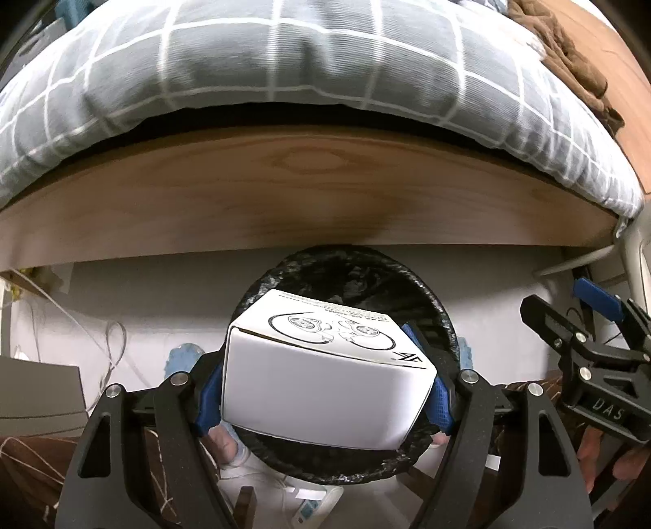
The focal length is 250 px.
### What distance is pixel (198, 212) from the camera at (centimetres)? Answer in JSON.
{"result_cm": 19.9}

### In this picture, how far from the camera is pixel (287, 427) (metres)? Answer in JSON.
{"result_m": 0.072}

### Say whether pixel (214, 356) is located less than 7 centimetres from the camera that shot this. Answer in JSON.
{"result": false}

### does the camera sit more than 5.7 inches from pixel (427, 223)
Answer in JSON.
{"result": true}

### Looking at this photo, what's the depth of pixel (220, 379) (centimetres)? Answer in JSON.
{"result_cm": 8.1}

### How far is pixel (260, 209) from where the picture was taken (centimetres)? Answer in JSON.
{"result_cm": 21.0}

